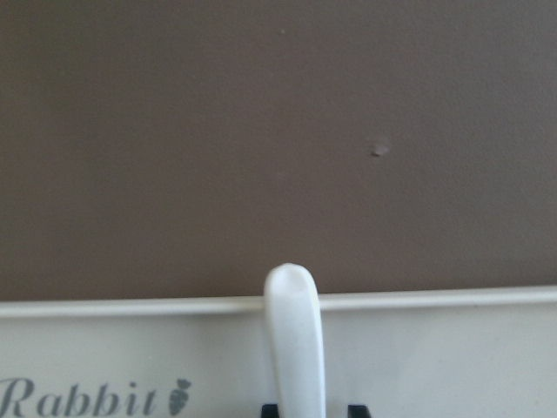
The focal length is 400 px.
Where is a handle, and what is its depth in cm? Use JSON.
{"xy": [292, 313], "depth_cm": 12.6}
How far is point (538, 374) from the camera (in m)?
0.15
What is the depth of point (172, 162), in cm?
13.9
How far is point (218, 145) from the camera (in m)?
0.14
